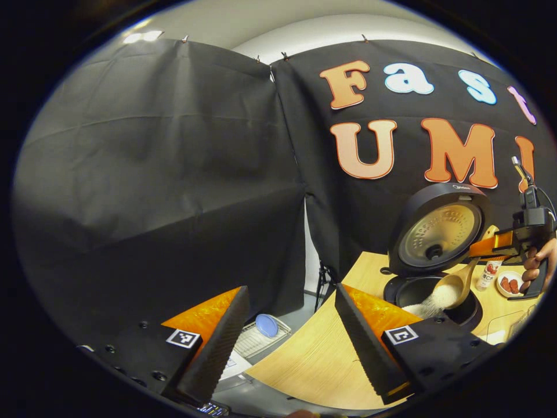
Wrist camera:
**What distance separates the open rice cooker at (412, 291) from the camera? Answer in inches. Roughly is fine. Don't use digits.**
twelve inches

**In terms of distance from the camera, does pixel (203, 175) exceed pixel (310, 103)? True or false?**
false

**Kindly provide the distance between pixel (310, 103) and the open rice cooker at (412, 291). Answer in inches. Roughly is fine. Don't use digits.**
forty-five inches

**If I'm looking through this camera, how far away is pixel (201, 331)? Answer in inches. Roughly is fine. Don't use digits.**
three inches

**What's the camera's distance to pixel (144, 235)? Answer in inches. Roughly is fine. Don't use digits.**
seventeen inches

